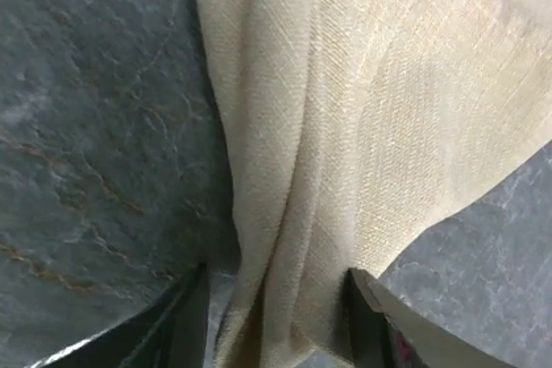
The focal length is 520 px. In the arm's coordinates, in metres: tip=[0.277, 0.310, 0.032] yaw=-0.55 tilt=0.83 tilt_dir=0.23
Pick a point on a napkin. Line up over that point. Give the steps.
Napkin: at (391, 62)
Where the gripper would land: (276, 280)
Offset right in the picture ≈ 0.050 m
Offset up in the picture ≈ 0.059 m
Picture right, in the arm's axes = (cos(yaw), sin(yaw)) = (cos(-0.55), sin(-0.55)) = (0.853, -0.523)
Picture up, in the arm's axes = (-sin(yaw), cos(yaw)) = (0.523, 0.853)
Move = offset right * picture right + offset up * picture up = 0.050 * (0.853, -0.523) + 0.059 * (0.523, 0.853) = (0.074, 0.024) m
Target = tip + move = (0.277, 0.310) + (0.074, 0.024) = (0.351, 0.334) m
Length of the move = sqrt(0.074^2 + 0.024^2) = 0.078 m
Lined up before the move (within 0.02 m)? 0.078 >= 0.02, so no
